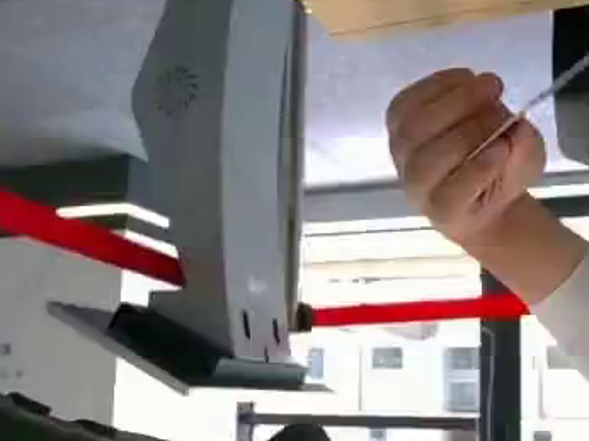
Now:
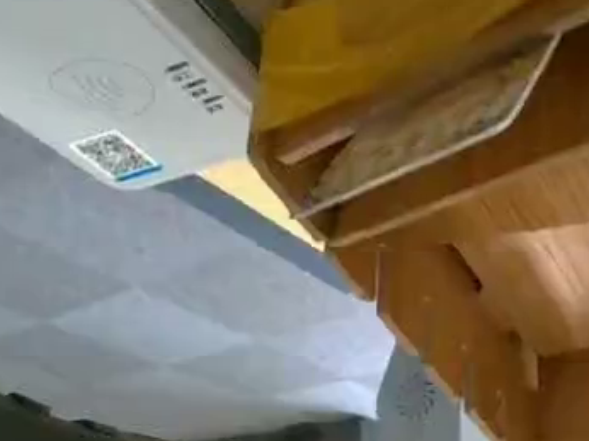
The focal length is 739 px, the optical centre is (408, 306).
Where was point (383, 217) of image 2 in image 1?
out of view
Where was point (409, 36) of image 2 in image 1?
out of view
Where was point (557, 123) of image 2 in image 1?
out of view
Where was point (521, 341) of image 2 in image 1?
out of view
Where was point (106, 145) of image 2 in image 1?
out of view
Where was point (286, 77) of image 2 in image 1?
out of view
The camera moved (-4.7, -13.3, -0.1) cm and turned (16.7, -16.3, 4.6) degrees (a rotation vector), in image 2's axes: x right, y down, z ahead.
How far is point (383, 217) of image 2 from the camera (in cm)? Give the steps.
Same point in image 1: out of view, so can't triangulate
Estimated depth ~ 20.2 cm
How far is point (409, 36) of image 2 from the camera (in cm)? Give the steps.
Same point in image 1: out of view, so can't triangulate
Estimated depth ~ 17.9 cm
